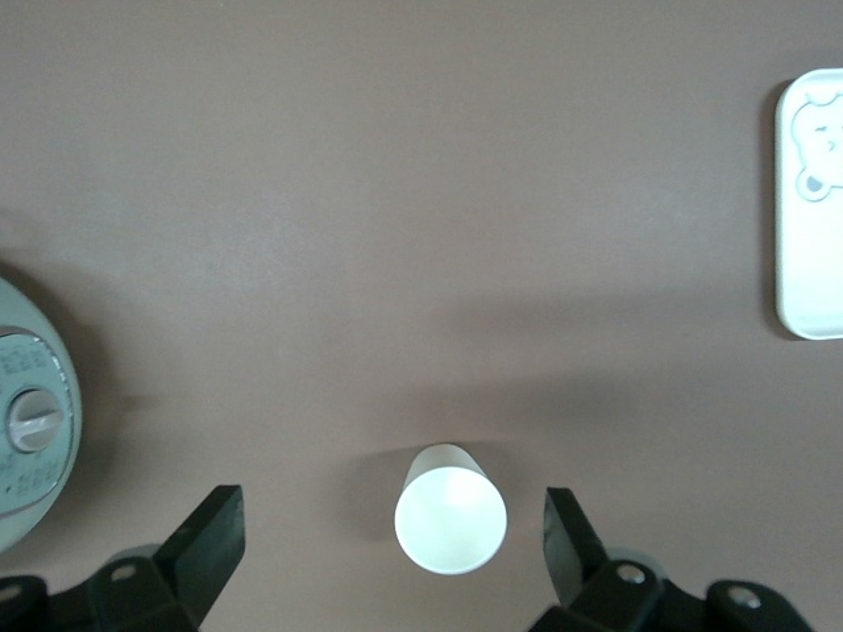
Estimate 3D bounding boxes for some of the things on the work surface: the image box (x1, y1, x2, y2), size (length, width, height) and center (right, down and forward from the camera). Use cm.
- white cup: [395, 444, 507, 575]; [7.4, 7.0, 9.2]; [1.8, 13.4, 38.4] cm

